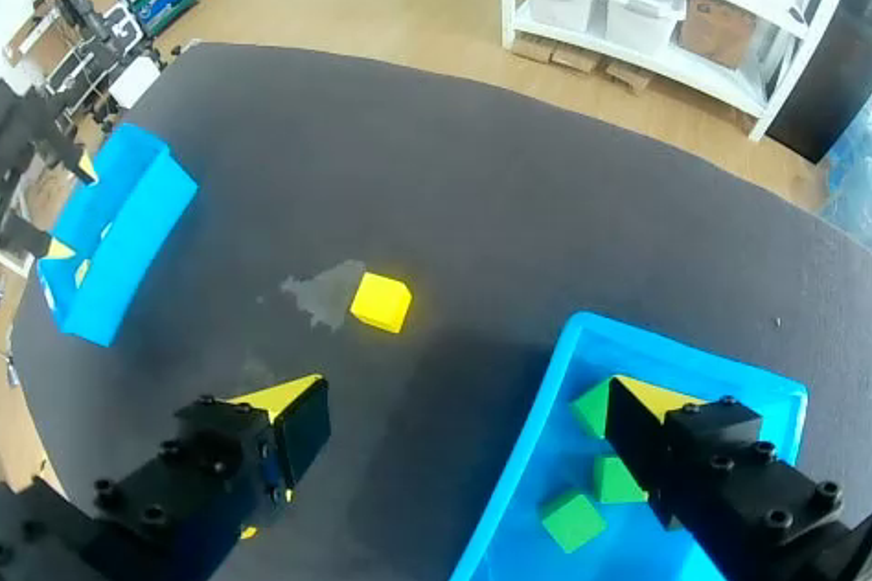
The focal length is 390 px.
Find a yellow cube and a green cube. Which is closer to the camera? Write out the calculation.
Yellow cube: pixel (381, 304), depth ≈ 25.2 cm
Green cube: pixel (573, 521), depth ≈ 17.7 cm
Depths: 17.7 < 25.2
Answer: green cube
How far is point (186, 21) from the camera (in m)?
2.102
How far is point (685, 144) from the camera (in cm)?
120.5
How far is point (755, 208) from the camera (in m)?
0.299
